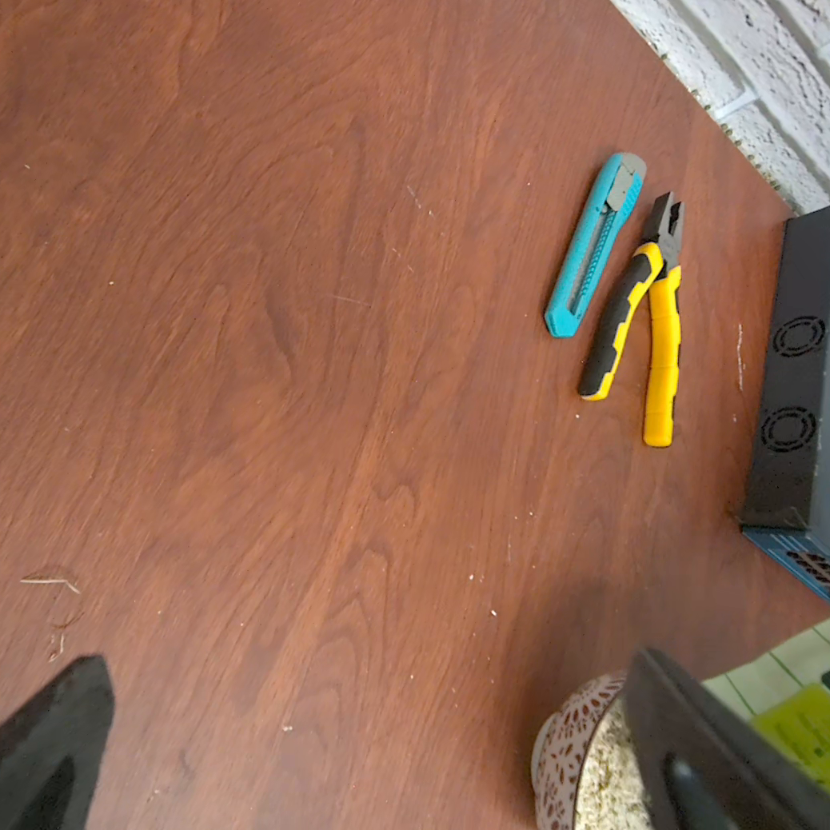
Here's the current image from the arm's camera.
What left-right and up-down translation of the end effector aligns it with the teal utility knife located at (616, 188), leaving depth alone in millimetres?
Shift it 167 millimetres to the right and 23 millimetres up.
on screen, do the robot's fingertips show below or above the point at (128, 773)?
The robot's fingertips appear above the point at (128, 773) in the photo.
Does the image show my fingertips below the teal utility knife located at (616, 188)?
Yes.
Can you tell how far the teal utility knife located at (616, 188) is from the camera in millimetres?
About 368 millimetres from the camera.
